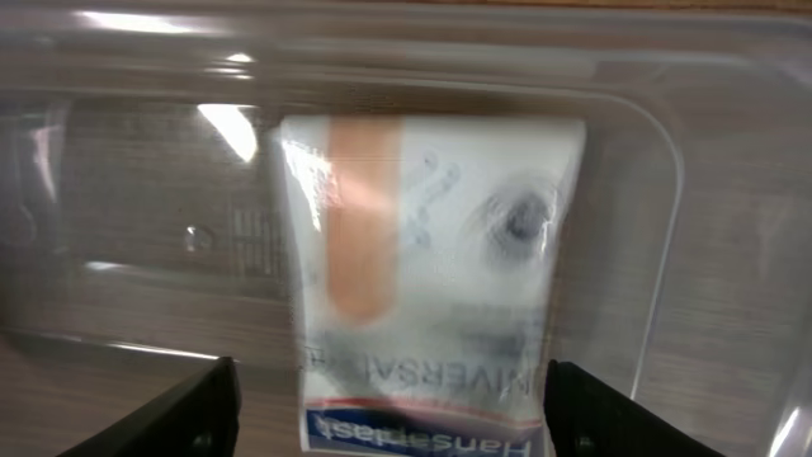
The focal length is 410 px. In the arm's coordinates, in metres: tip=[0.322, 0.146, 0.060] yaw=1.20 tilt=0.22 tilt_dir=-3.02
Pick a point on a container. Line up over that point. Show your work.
Container: at (147, 283)
Where the gripper would land: (412, 324)
Offset right in the image ≈ -0.122 m
Offset up in the image ≈ -0.011 m, ignoring height (the point only appears above the landing spot because of the viewpoint)
Image right, in the arm's axes = (cos(yaw), sin(yaw)) = (cos(1.20), sin(1.20)) = (0.362, 0.932)
Image up, in the arm's axes = (-sin(yaw), cos(yaw)) = (-0.932, 0.362)
Move = offset right · image right + offset up · image up = -0.122 · (0.362, 0.932) + (-0.011) · (-0.932, 0.362) = (-0.034, -0.118) m
Target = tip + move = (0.322, 0.146) + (-0.034, -0.118) = (0.288, 0.028) m
Length of the move = √((-0.034)² + (-0.118)²) = 0.123 m
Already lined up (within 0.02 m)? 0.123 ≥ 0.02, so no
